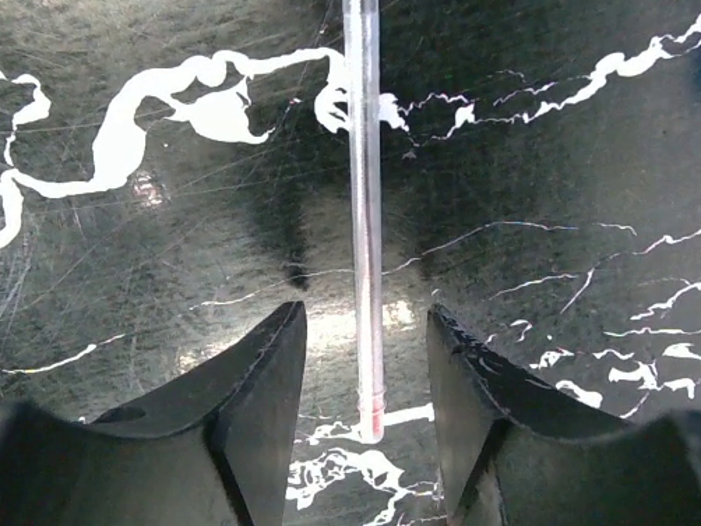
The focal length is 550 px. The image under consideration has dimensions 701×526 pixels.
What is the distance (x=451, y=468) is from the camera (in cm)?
10.2

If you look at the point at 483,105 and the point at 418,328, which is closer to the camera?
the point at 483,105

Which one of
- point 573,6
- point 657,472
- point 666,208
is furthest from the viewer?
point 666,208

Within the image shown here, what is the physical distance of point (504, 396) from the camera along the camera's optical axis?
0.274ft

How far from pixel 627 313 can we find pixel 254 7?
140 millimetres

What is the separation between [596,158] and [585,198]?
0.012 m

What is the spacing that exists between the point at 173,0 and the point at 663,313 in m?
0.165

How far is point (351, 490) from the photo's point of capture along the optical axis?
0.673 ft

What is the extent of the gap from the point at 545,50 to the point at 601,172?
38 mm

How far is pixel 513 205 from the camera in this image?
0.485ft

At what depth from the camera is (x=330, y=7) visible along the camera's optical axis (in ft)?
0.397

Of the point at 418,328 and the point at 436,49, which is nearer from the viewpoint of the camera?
the point at 436,49

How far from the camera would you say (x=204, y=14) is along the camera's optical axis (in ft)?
0.397

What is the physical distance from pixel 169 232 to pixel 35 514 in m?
0.118

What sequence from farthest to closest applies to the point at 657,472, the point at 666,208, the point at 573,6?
1. the point at 666,208
2. the point at 573,6
3. the point at 657,472

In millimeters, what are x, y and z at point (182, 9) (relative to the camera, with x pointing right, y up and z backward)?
(-38, 57, -120)

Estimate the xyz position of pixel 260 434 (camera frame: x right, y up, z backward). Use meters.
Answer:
(-0.014, -0.028, -0.089)

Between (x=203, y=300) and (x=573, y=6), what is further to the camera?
(x=203, y=300)

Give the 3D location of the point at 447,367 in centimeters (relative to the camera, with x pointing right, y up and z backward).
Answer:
(1.9, -2.1, -10.7)

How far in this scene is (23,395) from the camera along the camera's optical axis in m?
0.176

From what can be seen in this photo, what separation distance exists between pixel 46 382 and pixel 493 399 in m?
0.149

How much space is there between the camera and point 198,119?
0.133 metres

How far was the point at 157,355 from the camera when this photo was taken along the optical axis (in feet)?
0.556
